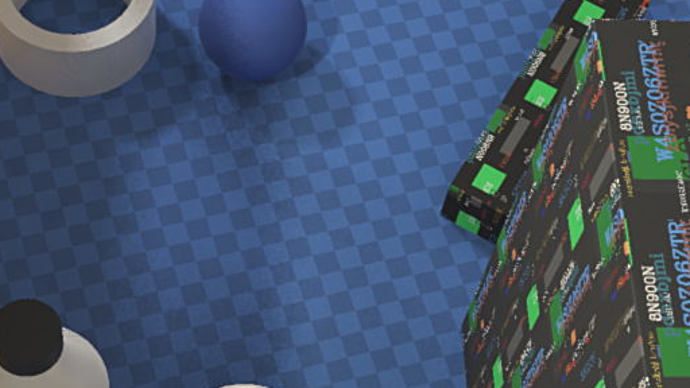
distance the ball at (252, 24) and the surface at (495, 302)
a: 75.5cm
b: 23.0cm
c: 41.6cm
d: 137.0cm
b
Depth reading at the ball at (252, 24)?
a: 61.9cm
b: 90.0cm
b
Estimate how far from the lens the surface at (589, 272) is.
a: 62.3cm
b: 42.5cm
a
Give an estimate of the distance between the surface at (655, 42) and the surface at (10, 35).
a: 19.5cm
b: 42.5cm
b
